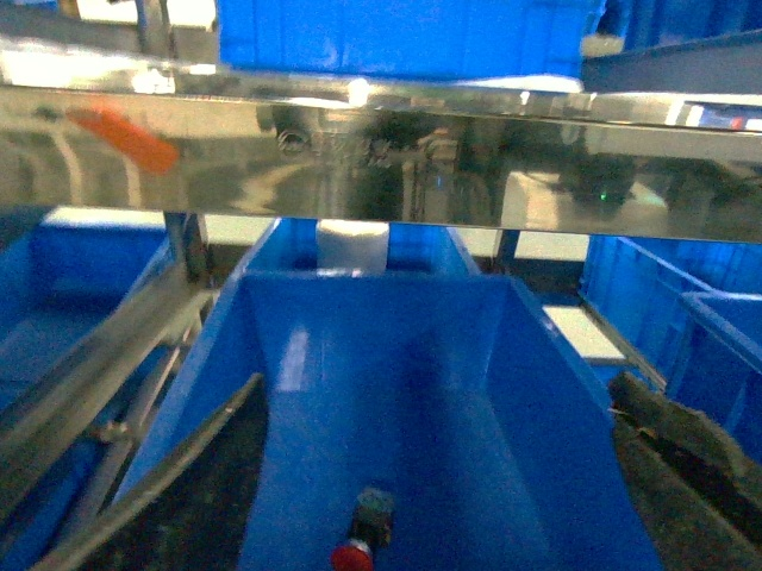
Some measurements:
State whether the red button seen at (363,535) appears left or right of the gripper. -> left
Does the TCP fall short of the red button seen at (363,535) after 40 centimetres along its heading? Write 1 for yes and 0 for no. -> 0
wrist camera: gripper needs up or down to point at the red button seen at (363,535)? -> down
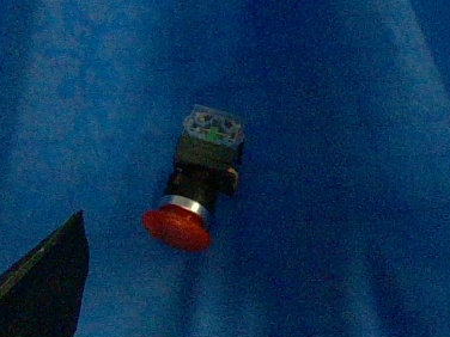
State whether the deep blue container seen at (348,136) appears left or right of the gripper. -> right
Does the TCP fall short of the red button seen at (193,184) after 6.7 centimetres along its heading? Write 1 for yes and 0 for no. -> 1
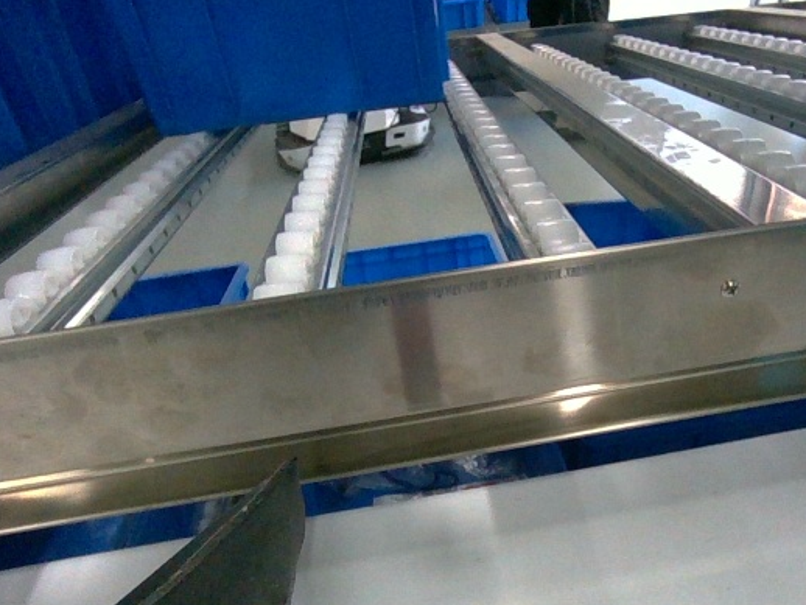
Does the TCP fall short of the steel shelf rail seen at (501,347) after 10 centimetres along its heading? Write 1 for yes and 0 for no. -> 1
